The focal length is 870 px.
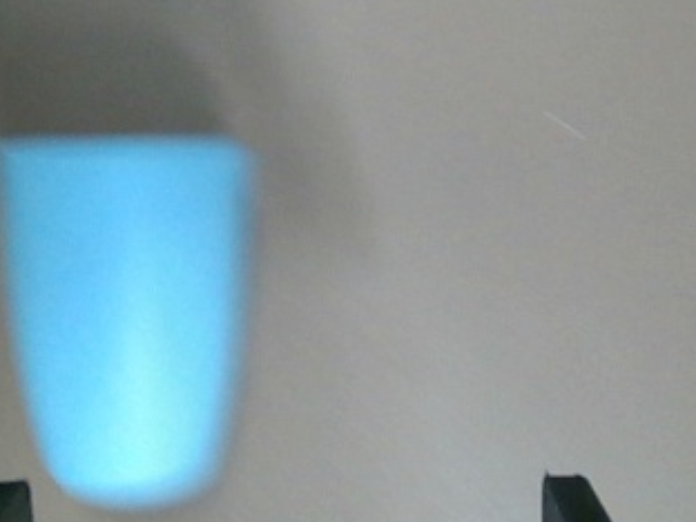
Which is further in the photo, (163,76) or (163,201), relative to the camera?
(163,76)

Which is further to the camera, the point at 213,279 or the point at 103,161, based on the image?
the point at 213,279

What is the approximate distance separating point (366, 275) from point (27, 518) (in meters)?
0.174

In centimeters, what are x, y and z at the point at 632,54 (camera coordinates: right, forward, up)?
(10.4, 31.0, 7.6)

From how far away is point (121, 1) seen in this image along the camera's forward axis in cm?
29.3

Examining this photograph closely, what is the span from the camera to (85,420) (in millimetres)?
275

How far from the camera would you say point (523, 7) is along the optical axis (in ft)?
1.001

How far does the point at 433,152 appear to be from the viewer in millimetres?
307

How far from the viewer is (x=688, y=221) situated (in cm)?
31.6

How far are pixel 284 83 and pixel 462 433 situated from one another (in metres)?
0.141

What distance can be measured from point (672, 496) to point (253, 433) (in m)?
0.156

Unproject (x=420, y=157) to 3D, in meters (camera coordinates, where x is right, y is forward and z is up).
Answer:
(0.026, 0.307, 0.037)

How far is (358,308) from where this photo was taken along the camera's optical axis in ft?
1.020

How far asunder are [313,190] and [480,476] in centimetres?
11.9

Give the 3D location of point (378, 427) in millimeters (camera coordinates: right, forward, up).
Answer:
(11, 316, -59)

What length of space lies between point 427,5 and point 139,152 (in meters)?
0.121

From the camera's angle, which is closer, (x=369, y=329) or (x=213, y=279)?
(x=213, y=279)

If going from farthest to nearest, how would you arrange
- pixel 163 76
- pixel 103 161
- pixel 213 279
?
1. pixel 163 76
2. pixel 213 279
3. pixel 103 161

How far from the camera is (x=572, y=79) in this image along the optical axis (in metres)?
0.309

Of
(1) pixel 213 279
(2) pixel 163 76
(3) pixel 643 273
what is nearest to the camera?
(1) pixel 213 279

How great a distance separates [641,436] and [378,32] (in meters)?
0.176

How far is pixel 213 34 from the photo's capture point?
0.297 meters

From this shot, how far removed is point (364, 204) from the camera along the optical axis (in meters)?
0.306
